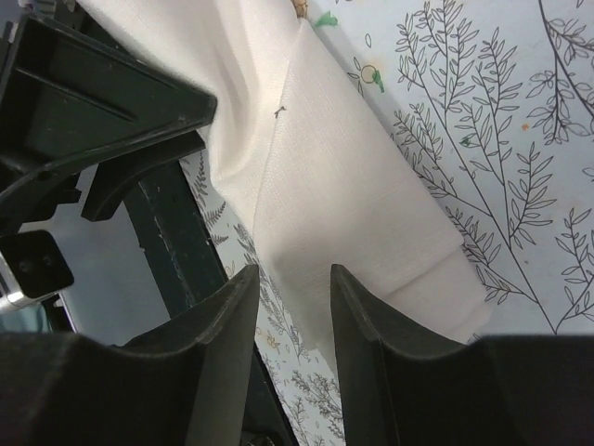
From the camera's viewpoint, is the spot at [515, 303] closer in than the spot at [353, 389]?
no

Say the depth of the spot at [572, 85]. (in inches) Reply in plain English.
It's about 4.9 inches away.

depth from camera for the spot at [107, 158]
(in inches) Reply in plain English.
The spot at [107, 158] sits about 6.6 inches away.

Not the pixel distance, the real one: how far is the spot at [353, 389] from the spot at [515, 303] (inches)? Reply in plain English.
I'd say 4.1 inches.

Looking at this photo, what's the depth of the spot at [215, 96] (inches)? Reply in plain English.
6.5 inches.

Find the distance between the spot at [42, 26] and the camera. (in inches) Reply in plain English.
5.8 inches.

